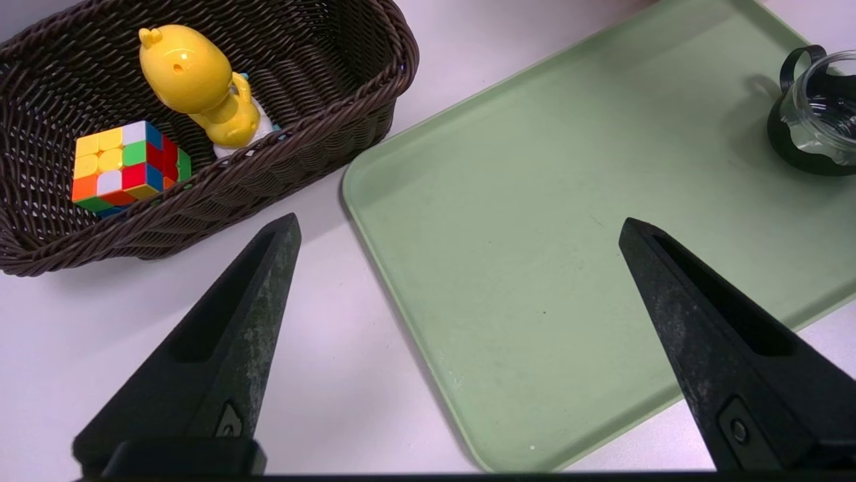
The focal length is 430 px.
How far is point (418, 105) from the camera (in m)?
0.386
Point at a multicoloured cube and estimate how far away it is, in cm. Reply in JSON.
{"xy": [132, 163], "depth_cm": 30.6}
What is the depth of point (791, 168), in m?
0.315
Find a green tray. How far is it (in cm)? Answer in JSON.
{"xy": [616, 134], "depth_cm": 34.5}
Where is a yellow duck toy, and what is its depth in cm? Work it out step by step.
Location: (194, 82)
Opposite edges: (173, 109), (225, 57)
Apparent size = sqrt((225 - 173)**2 + (109 - 57)**2) = 74 px
Physical size ~ 4.9 cm
Distance = focal length * physical size / apparent size = 430 * 4.9 / 74 = 28.5 cm
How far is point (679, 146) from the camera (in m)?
0.334
